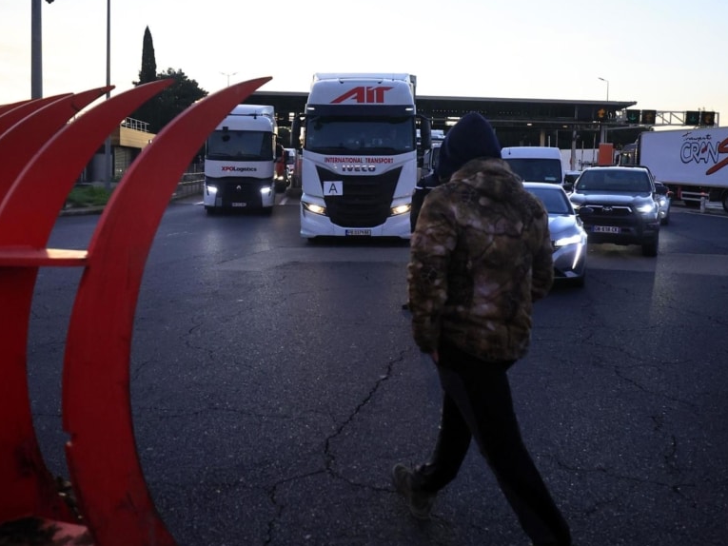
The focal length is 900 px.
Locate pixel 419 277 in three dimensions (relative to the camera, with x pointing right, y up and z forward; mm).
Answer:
(204, -16, 3334)

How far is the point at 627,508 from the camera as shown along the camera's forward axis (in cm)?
440

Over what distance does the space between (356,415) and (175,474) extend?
1.52 m

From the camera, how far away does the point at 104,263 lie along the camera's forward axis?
2.32 meters

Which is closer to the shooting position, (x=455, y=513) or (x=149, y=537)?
(x=149, y=537)

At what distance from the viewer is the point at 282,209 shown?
33.2 metres

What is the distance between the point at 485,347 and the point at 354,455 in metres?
1.95

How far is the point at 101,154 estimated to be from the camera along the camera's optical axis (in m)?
50.0

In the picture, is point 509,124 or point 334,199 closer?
point 334,199

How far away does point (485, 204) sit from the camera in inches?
133

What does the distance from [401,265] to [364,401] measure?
874cm

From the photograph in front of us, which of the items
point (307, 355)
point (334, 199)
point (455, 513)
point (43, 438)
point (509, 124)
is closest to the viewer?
point (455, 513)

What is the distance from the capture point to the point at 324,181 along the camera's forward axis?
17.7 m

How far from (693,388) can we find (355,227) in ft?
37.0

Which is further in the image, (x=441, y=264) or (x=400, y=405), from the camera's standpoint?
(x=400, y=405)

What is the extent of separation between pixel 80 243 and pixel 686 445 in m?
14.1

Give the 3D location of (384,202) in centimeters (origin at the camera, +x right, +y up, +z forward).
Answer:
(41, 139, 1761)

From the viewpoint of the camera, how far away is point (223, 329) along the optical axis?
8815 millimetres

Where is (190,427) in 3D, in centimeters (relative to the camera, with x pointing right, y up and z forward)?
(-107, -95, 550)

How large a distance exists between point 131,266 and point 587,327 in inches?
301

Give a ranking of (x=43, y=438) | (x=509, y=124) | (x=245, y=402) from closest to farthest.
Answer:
(x=43, y=438)
(x=245, y=402)
(x=509, y=124)

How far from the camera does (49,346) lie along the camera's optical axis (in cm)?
785

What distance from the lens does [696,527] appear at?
4192mm
